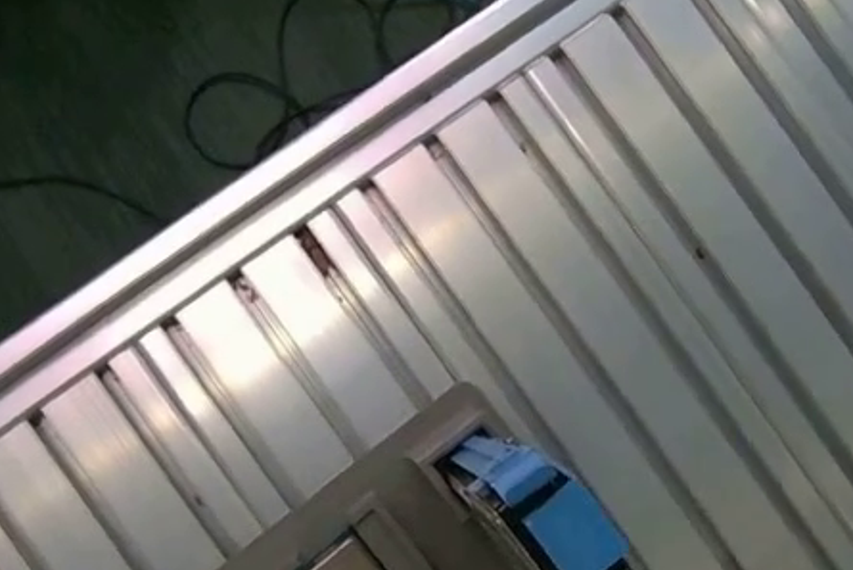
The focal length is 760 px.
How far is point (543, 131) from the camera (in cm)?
38.8
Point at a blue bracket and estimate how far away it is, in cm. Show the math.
Pixel: (568, 522)
Edge pixels: (522, 523), (567, 474)
Apparent size = sqrt((567 - 522)^2 + (523 - 474)^2) = 67 px
Real size: about 2.0 cm
Distance from the camera = focal length * real size / apparent size = 760 * 2.0 / 67 = 22.7 cm
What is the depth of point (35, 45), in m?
1.211
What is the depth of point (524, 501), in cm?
22.1
